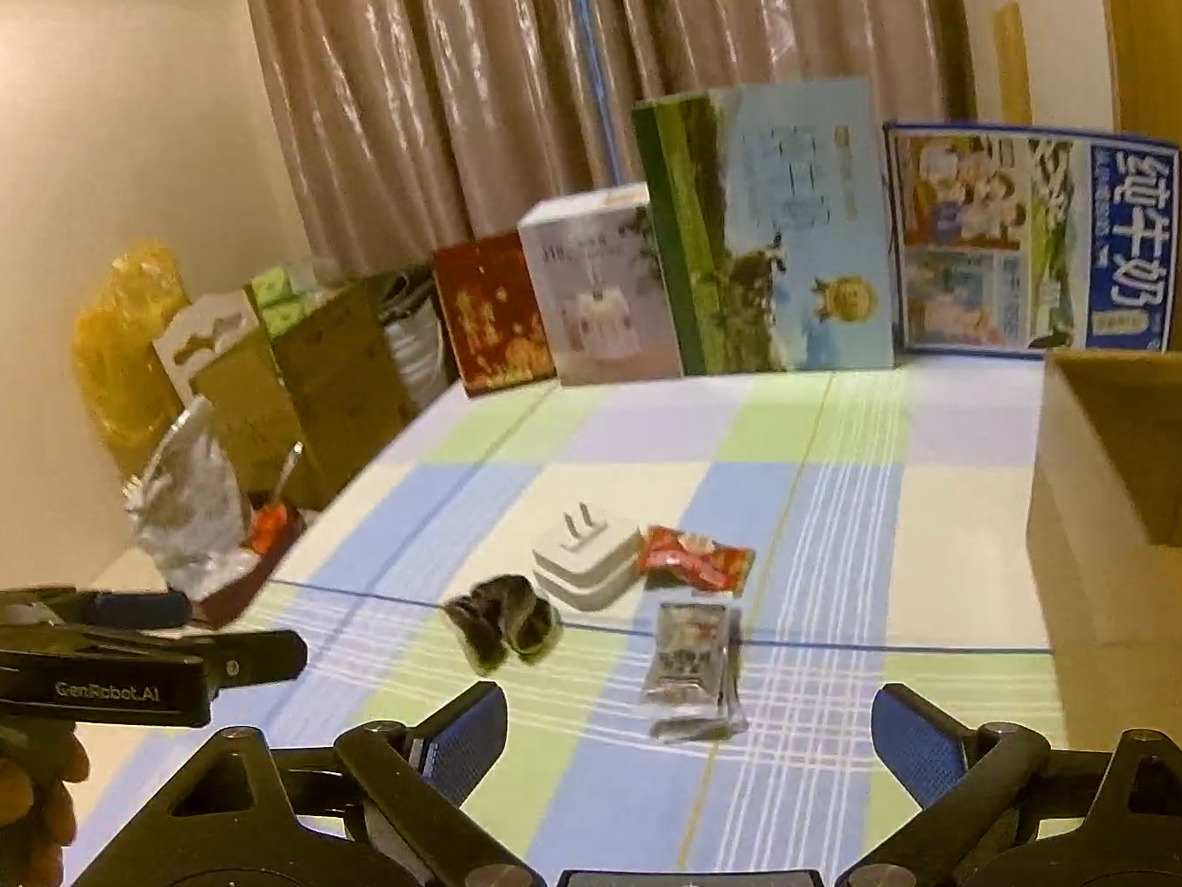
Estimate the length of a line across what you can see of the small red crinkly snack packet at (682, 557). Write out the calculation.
Actual size ≈ 6.6 cm
Edges: (643, 546), (746, 575)
Size in the image = √((746 - 643)² + (575 - 546)²) = 107 px
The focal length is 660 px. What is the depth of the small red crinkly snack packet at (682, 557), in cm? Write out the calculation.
Distance from the camera = focal length × actual size / size in the image = 660 × 6.6 / 107 = 40.7 cm
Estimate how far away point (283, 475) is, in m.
1.081
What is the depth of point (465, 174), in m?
1.390
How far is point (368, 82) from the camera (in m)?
1.288
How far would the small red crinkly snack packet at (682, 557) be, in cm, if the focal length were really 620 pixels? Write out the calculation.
Distance from the camera = focal length × actual size / size in the image = 620 × 6.6 / 107 = 38.2 cm
